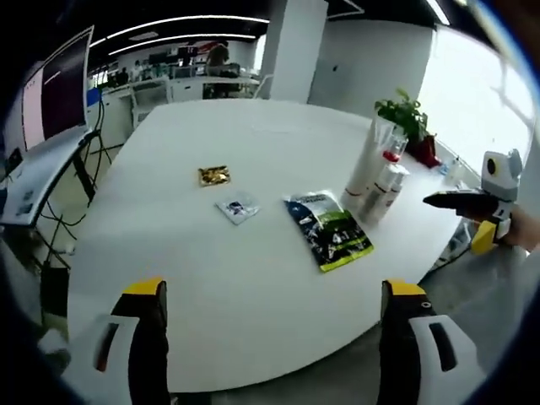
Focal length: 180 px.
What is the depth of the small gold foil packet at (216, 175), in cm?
37.2
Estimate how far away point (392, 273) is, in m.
0.237
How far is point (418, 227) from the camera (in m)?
0.338
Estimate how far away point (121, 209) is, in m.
0.242
